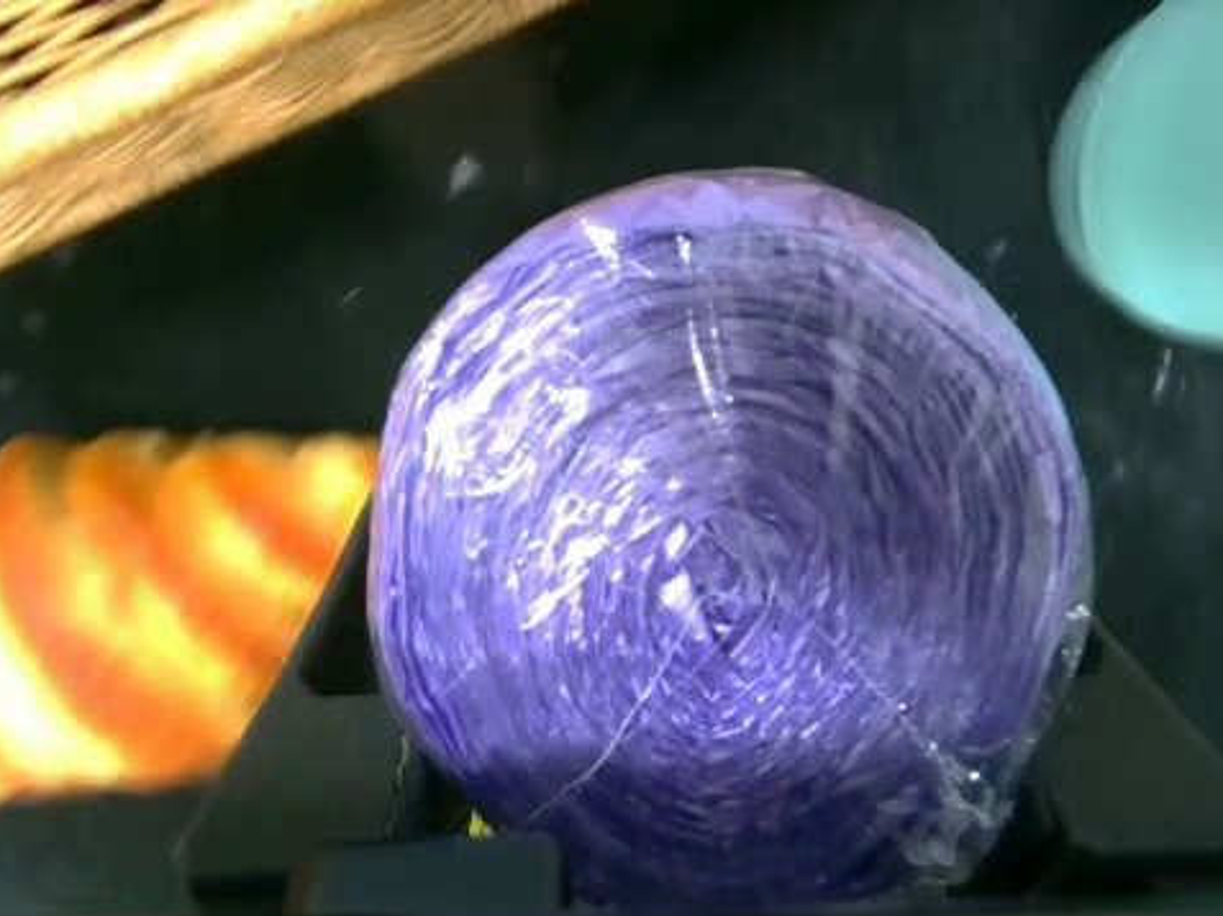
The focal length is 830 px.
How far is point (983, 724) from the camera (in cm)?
7.0
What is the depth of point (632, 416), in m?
0.071
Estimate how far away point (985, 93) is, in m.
0.185
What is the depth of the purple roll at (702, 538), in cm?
7.4
